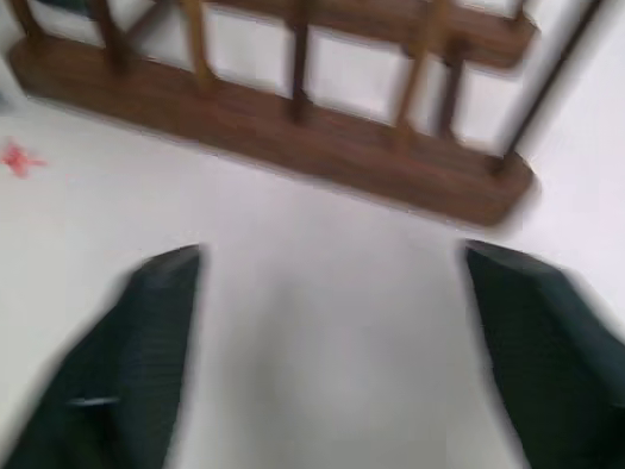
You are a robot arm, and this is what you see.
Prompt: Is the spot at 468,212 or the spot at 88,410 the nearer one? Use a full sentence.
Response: Weighing the spot at 468,212 against the spot at 88,410 for camera distance, the nearer is the spot at 88,410.

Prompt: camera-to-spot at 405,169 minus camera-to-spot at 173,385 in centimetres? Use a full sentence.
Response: With the spot at 173,385 set to zero depth, the spot at 405,169 sits at 9.8 centimeters.

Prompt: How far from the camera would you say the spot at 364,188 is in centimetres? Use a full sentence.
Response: Measured from the camera, the spot at 364,188 is 18.2 centimeters away.

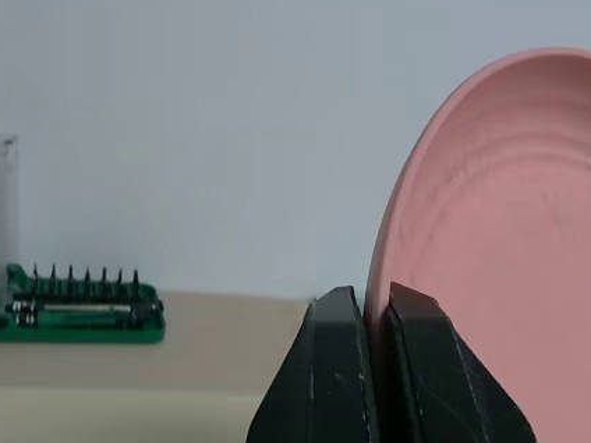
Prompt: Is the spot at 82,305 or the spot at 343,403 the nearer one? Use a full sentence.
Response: Weighing the spot at 82,305 against the spot at 343,403 for camera distance, the nearer is the spot at 343,403.

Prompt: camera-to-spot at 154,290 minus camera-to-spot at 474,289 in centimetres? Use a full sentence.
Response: With the spot at 474,289 set to zero depth, the spot at 154,290 sits at 47.3 centimeters.

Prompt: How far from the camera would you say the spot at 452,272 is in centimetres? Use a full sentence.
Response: Measured from the camera, the spot at 452,272 is 13.1 centimeters away.

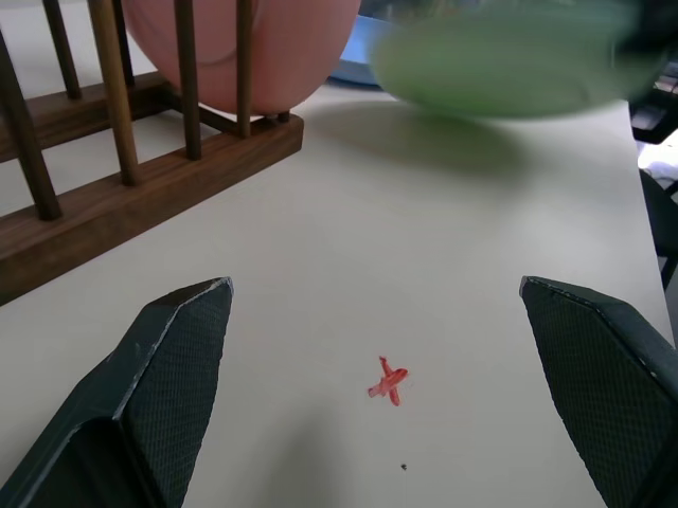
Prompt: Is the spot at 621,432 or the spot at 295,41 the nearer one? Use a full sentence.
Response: Weighing the spot at 621,432 against the spot at 295,41 for camera distance, the nearer is the spot at 621,432.

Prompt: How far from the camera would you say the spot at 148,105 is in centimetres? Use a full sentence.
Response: Measured from the camera, the spot at 148,105 is 29.1 centimeters away.

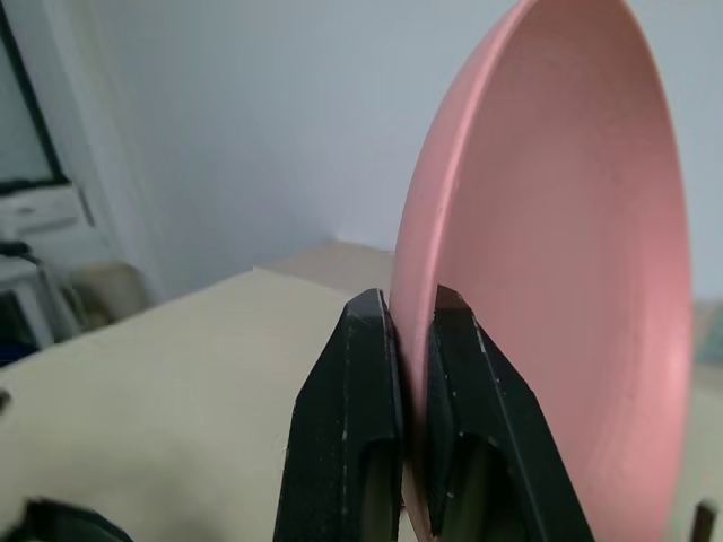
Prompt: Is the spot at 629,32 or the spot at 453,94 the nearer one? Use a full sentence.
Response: Weighing the spot at 629,32 against the spot at 453,94 for camera distance, the nearer is the spot at 453,94.

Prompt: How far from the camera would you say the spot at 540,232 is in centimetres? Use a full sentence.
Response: Measured from the camera, the spot at 540,232 is 15.0 centimeters away.

